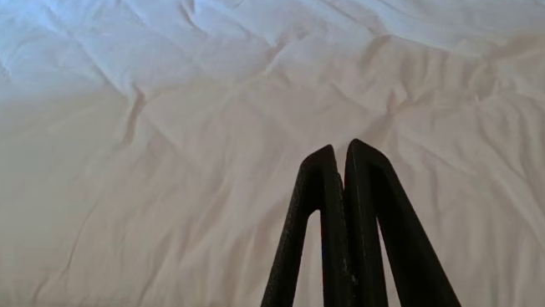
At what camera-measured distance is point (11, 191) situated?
58.5cm

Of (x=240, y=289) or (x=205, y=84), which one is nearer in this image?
(x=240, y=289)

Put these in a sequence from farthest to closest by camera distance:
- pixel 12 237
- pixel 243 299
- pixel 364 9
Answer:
pixel 364 9 > pixel 12 237 > pixel 243 299

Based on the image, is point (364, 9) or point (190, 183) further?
point (364, 9)

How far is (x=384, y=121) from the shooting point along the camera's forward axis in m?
0.64

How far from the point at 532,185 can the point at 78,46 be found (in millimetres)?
635

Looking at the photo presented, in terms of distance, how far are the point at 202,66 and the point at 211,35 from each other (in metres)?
0.09

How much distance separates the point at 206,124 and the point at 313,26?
274 millimetres

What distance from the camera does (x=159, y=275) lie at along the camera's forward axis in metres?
0.51

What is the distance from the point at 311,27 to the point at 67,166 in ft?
1.35

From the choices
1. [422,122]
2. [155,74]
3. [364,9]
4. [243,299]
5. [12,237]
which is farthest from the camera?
[364,9]

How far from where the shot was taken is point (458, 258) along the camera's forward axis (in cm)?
48.8

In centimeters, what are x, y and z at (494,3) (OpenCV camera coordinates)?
(35.4, -23.8, 86.4)

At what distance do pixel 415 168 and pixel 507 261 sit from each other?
13.9 cm

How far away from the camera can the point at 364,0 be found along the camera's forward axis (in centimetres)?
88.5

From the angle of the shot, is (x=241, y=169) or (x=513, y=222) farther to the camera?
(x=241, y=169)

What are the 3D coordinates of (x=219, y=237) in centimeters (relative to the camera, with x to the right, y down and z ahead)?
(-5.1, 8.2, 52.4)

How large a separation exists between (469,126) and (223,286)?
343 mm

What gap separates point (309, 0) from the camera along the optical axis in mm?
893

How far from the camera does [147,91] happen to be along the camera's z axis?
0.71 m

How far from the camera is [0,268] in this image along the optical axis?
1.730ft

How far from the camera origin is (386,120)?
0.65 m

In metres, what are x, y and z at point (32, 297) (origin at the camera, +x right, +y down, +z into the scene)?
(-0.227, 0.136, 0.512)
